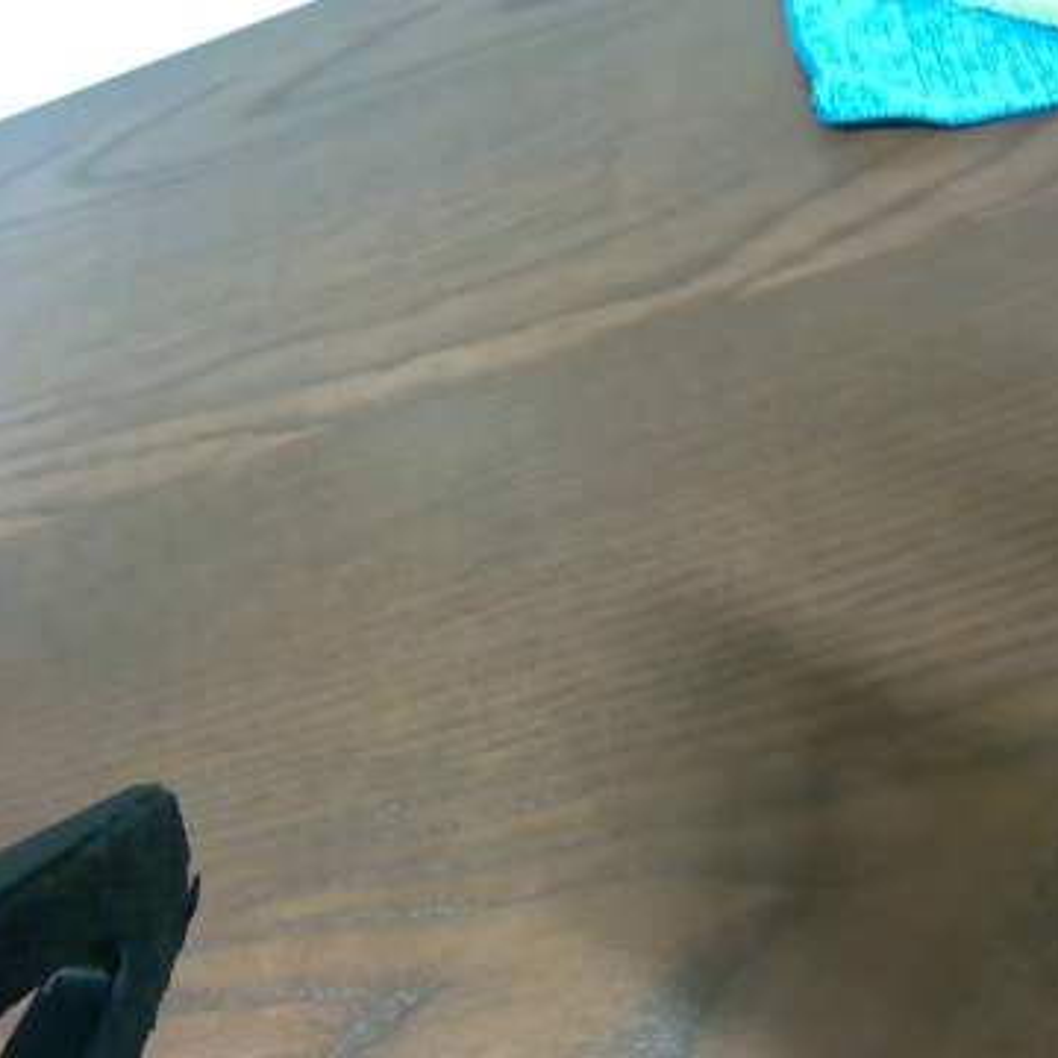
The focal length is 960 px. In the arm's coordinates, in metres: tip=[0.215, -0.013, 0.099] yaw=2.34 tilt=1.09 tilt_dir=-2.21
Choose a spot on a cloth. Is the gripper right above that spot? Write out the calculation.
Cloth: pixel (909, 60)
Going straight down, the gripper lands at: (809, 1041)
Error right in the picture ≈ 0.066 m
Error up in the picture ≈ 0.304 m
Picture right, in the arm's axes = (cos(yaw), sin(yaw)) = (cos(2.34), sin(2.34)) = (-0.696, 0.718)
Picture up, in the arm's axes = (-sin(yaw), cos(yaw)) = (-0.718, -0.696)
Move = error right × picture right + error up × picture up = 0.066 × (-0.696, 0.718) + 0.304 × (-0.718, -0.696) = (-0.264, -0.164) m
Target = tip + move = (0.215, -0.013) + (-0.264, -0.164) = (-0.049, -0.177) m
Distance to move = √((-0.264)² + (-0.164)²) = 0.311 m
Lined up (within 0.02 m)? 0.311 ≥ 0.02, so no
